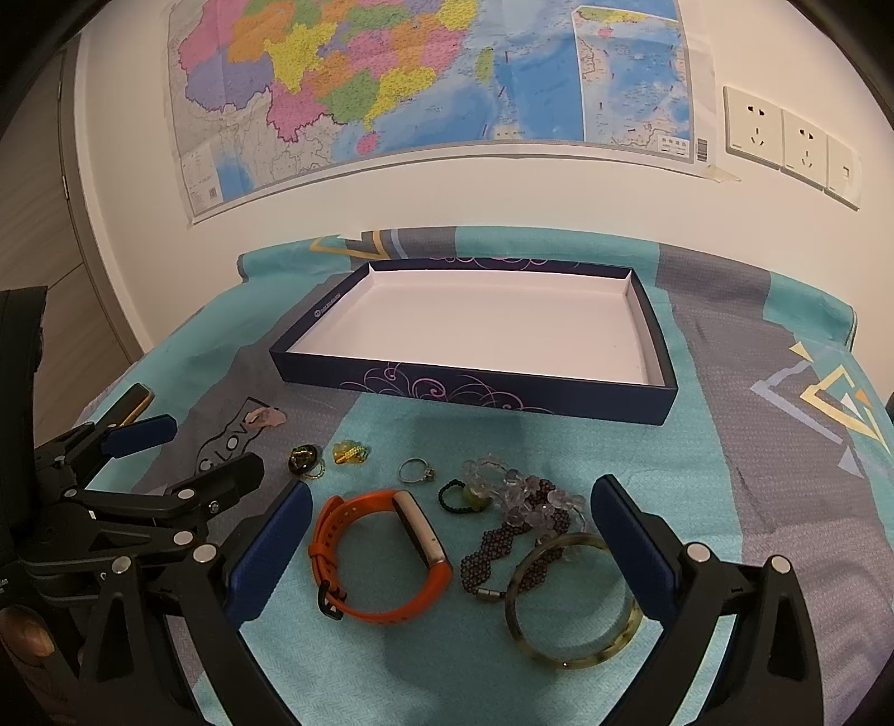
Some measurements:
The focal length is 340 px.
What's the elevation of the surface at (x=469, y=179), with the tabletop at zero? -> 10.3 cm
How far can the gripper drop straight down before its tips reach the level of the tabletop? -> 4.5 cm
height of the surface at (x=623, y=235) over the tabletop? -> 4.2 cm
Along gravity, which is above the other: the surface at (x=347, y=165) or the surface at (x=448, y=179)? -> the surface at (x=347, y=165)
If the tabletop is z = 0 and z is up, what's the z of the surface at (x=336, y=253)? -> 1.7 cm
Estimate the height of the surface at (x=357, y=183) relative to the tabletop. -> 11.6 cm
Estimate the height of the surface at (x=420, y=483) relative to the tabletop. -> 0.0 cm
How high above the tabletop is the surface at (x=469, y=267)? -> 2.0 cm
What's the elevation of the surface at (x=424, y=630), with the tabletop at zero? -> 0.0 cm
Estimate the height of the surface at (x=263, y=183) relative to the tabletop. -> 15.9 cm
